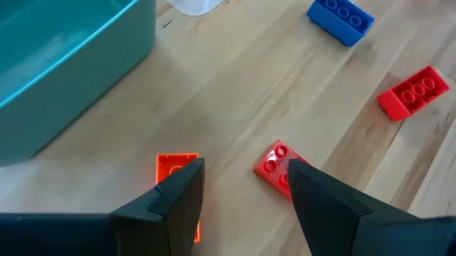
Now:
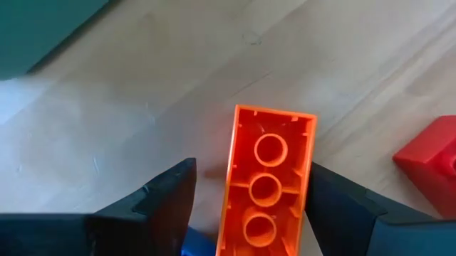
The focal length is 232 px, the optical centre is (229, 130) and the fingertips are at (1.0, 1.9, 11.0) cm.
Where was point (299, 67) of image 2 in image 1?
[192, 131]
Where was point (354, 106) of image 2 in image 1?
[227, 146]
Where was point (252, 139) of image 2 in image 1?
[165, 170]
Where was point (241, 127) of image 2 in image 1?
[160, 164]
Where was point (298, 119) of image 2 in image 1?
[189, 156]
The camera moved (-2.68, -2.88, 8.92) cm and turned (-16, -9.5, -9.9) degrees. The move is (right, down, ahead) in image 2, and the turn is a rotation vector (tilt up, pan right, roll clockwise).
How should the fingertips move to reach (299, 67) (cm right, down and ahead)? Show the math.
In image 1: (192, 131)
Lens distortion: small
Without the rotation = (192, 131) rotated by (16, 9.5, 9.9) degrees = (236, 62)
Disparity in x = 236 - 299 = -63 px
Pixels from centre = 236 - 229 = 7 px
Depth = (focal length * move right - pixels from centre * move ahead) / disparity = (232 * (-2.68) - 7 * 8.92) / (-63) = (-621.76 - 62.44) / (-63) = -684.2 / (-63) = 10.9 cm
Right of the camera = (x - centre x) * depth / focal length = (299 - 229) * 10.9 / 232 = 3.3 cm
Down from the camera = (y - centre y) * depth / focal length = (67 - 130) * 10.9 / 232 = -3.0 cm
Offset = (right, down, depth) - fingertips = (3.3, -3.0, 10.9) - (1.0, 1.9, 11.0) = (2.3, -4.9, -0.1) cm
Between the fingers? no
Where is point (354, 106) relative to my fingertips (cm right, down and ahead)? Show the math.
In image 1: (227, 146)
Lens distortion: small
Without the rotation = (227, 146) rotated by (16, 9.5, 9.9) degrees = (269, 83)
Disparity in x = 269 - 354 = -85 px
Pixels from centre = 269 - 229 = 40 px
Depth = (focal length * move right - pixels from centre * move ahead) / disparity = (232 * (-2.68) - 40 * 8.92) / (-85) = (-621.76 - 356.8) / (-85) = -978.56 / (-85) = 11.5 cm
Right of the camera = (x - centre x) * depth / focal length = (354 - 229) * 11.5 / 232 = 6.2 cm
Down from the camera = (y - centre y) * depth / focal length = (106 - 130) * 11.5 / 232 = -1.2 cm
Offset = (right, down, depth) - fingertips = (6.2, -1.2, 11.5) - (1.0, 1.9, 11.0) = (5.2, -3.1, 0.5) cm
Between the fingers? no
